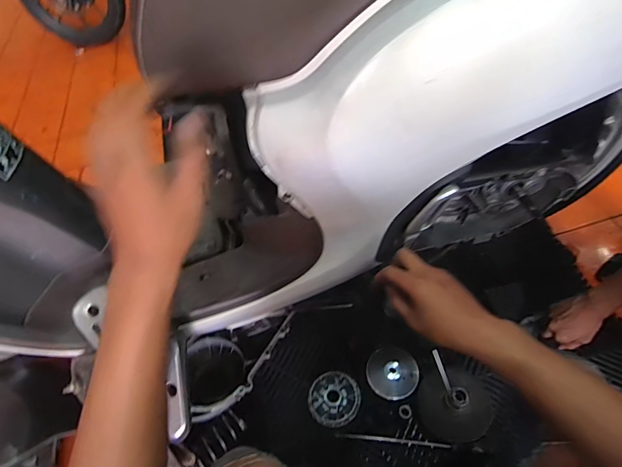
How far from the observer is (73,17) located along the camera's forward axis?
1791 mm

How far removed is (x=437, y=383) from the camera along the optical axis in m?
0.764

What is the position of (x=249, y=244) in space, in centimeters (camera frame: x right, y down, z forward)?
(-9.7, 1.8, 60.0)

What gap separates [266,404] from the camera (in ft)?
2.663

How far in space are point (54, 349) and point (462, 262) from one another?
841 millimetres

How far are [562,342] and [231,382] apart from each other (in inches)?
27.30

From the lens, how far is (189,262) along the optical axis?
0.658 m

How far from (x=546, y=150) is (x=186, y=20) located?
23.06 inches

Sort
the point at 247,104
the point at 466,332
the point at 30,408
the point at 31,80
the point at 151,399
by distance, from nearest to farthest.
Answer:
the point at 151,399, the point at 466,332, the point at 247,104, the point at 30,408, the point at 31,80

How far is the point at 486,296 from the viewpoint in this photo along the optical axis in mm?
900

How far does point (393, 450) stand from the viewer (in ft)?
2.454

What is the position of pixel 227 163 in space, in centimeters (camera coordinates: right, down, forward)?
(-11.4, -9.5, 51.7)

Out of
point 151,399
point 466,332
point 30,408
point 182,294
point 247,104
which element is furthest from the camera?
point 30,408

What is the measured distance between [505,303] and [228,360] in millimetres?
654

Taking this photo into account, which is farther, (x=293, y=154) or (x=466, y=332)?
(x=293, y=154)

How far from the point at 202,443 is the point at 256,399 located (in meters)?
0.131

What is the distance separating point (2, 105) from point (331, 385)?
1780 mm

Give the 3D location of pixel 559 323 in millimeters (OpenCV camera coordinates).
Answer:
(497, 180, 763)

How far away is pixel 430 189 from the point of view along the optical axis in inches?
20.07

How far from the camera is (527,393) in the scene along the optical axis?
0.373 meters

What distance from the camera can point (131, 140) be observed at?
10.36 inches

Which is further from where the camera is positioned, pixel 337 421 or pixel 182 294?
pixel 337 421

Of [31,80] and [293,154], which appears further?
[31,80]
